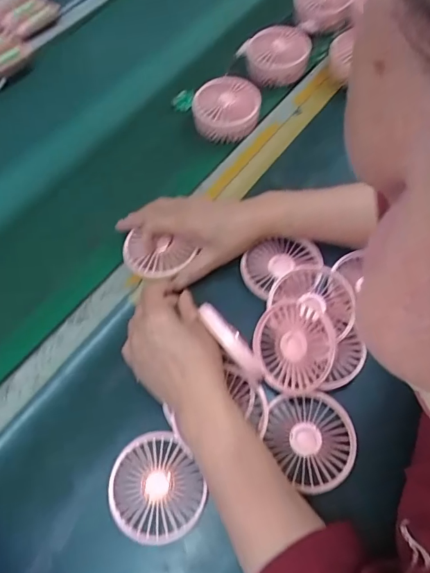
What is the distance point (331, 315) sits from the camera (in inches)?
18.09

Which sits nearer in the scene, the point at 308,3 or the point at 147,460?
the point at 147,460

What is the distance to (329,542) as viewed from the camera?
323mm

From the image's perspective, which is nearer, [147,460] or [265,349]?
[147,460]

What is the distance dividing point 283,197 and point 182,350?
20.9 centimetres

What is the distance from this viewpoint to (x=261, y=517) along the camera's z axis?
344 millimetres

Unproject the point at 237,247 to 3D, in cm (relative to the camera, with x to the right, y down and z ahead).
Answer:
(2.5, -4.3, 47.1)

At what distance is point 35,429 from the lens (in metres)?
0.409

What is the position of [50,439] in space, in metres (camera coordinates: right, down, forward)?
(-0.157, 0.145, 0.410)

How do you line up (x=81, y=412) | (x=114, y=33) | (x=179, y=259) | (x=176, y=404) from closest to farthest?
(x=176, y=404), (x=81, y=412), (x=179, y=259), (x=114, y=33)

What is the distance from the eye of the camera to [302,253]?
0.499m

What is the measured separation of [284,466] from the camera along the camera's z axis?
0.396 metres

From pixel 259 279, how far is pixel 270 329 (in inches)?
2.42

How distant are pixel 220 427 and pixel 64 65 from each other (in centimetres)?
64.9

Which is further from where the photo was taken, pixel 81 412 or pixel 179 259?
pixel 179 259

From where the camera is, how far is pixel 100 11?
747 millimetres

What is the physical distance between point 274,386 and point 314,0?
59.9cm

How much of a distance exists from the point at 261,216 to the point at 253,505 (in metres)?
0.281

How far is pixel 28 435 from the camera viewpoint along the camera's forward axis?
1.337 feet

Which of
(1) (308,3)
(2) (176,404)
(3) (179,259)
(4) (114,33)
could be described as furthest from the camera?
(4) (114,33)

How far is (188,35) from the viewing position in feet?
2.588

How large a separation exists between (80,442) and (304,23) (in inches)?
26.07

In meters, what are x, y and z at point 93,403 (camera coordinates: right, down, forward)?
(-0.120, 0.115, 0.425)
